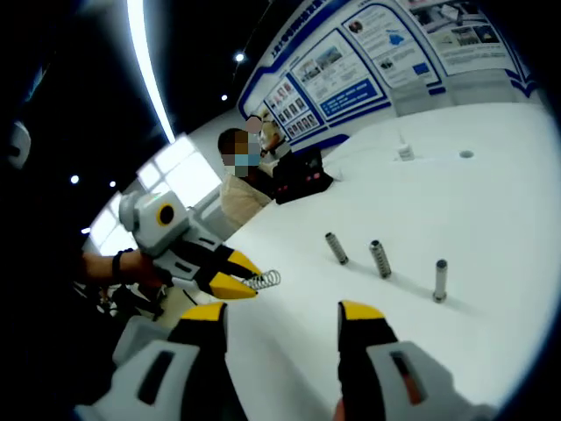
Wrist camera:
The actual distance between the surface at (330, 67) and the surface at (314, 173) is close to 219.4 centimeters.
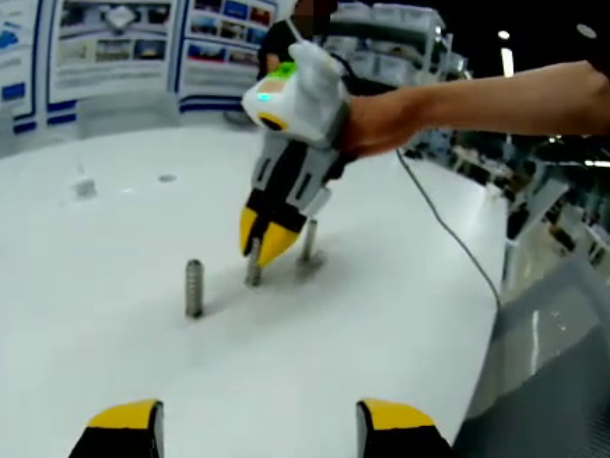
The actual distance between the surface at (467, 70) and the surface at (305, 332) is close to 387.8 centimeters.
